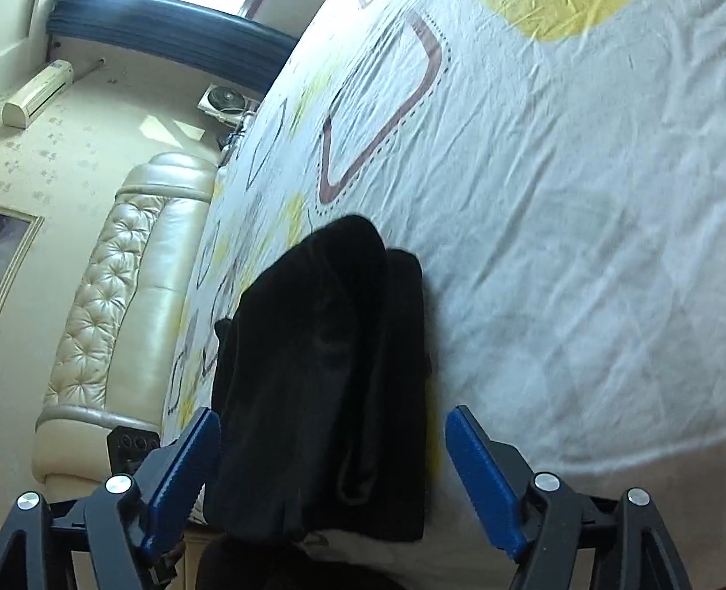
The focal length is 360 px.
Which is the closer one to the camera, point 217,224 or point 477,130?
point 477,130

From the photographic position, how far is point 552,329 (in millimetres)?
119

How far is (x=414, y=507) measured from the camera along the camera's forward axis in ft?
0.449

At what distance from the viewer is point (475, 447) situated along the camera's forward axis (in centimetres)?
9.1

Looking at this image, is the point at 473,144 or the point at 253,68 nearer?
the point at 473,144

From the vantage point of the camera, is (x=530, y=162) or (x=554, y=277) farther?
(x=530, y=162)

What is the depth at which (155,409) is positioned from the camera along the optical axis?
1.141 m

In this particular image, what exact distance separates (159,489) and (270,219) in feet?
1.771

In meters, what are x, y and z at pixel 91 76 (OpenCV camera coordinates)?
(-2.433, -2.111, 2.062)

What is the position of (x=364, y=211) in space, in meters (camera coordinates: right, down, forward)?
(0.002, -0.066, 0.275)

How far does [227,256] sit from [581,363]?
0.884 metres

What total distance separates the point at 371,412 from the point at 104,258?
178.4 cm

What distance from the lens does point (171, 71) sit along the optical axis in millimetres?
2388

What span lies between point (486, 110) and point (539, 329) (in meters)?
0.134

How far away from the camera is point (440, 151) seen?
0.210m

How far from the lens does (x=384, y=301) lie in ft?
0.593

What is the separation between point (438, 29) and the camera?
252 mm

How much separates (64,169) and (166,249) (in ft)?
3.954

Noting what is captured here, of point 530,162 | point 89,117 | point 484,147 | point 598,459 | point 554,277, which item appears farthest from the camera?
point 89,117

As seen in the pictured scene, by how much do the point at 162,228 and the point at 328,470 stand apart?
70.87 inches

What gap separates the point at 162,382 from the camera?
3.996 ft

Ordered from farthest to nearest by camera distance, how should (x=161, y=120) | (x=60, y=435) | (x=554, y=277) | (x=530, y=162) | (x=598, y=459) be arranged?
(x=161, y=120)
(x=60, y=435)
(x=530, y=162)
(x=554, y=277)
(x=598, y=459)

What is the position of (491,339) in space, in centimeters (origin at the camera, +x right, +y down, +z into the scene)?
(5.5, 1.8, 14.3)
